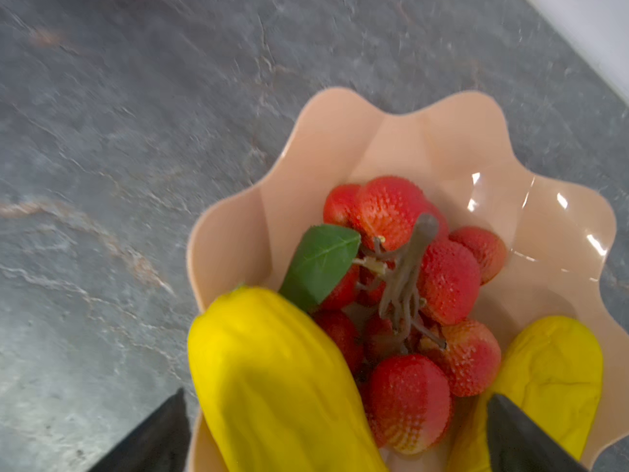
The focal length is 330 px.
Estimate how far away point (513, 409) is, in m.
0.084
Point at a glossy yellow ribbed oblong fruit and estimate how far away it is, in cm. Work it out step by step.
Location: (280, 402)
Edges: (219, 449), (358, 393)
Span in pixels = √((358 − 219)² + (449 − 393)²) = 150 px
True span ≈ 5.4 cm
Distance from the camera = focal length × true span / span in pixels = 330 × 5.4 / 150 = 11.9 cm
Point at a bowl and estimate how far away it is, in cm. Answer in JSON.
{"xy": [445, 146], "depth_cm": 21.2}
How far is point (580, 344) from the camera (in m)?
0.172
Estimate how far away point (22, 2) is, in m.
0.224
